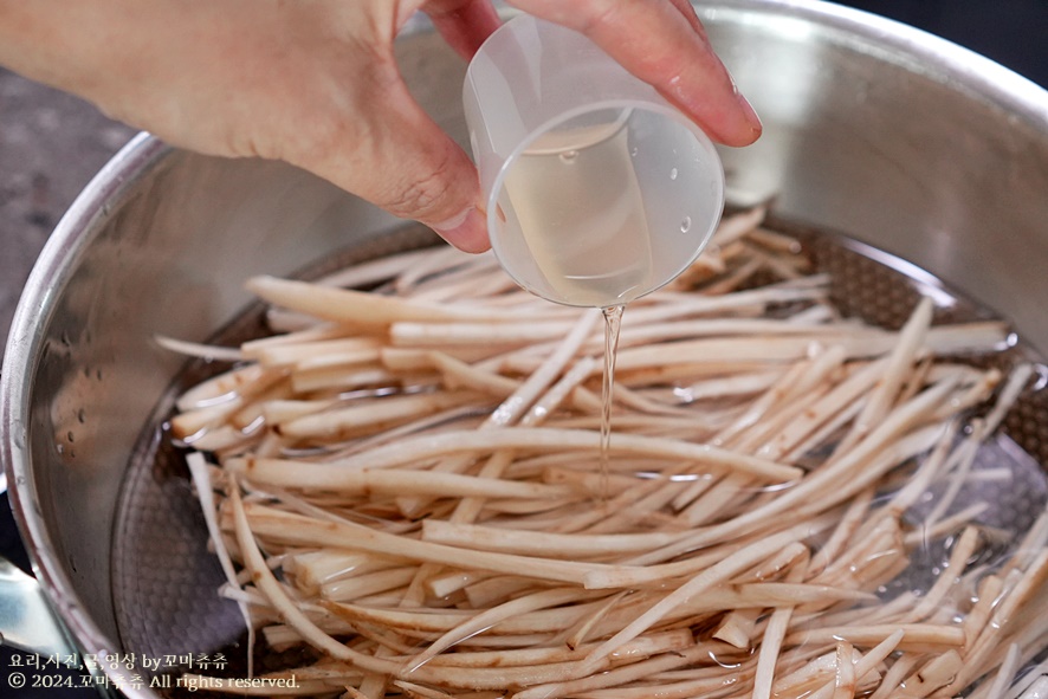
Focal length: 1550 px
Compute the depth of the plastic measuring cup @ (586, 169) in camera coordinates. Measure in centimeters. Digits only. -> 30.0
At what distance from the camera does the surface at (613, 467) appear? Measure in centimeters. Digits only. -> 36.6
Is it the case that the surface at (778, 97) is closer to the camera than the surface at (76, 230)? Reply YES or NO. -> NO.
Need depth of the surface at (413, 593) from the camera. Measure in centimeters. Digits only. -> 33.4
